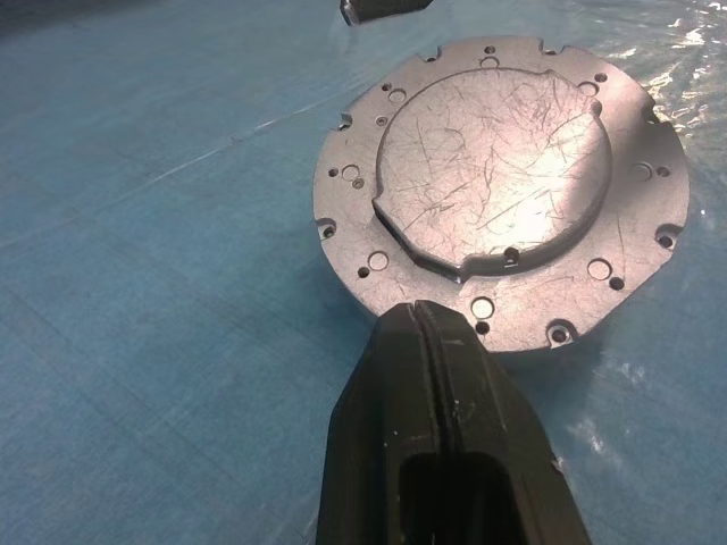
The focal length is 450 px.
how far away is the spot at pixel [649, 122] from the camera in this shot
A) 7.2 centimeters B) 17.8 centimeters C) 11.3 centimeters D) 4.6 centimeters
C
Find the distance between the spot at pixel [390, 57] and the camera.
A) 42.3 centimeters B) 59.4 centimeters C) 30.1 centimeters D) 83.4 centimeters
C
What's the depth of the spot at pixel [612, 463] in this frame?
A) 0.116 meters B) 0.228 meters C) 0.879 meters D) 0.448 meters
A
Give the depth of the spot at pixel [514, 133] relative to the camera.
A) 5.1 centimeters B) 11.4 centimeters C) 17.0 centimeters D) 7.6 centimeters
B
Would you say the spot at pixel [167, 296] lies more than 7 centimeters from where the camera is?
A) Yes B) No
A
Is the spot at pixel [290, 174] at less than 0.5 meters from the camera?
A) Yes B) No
A
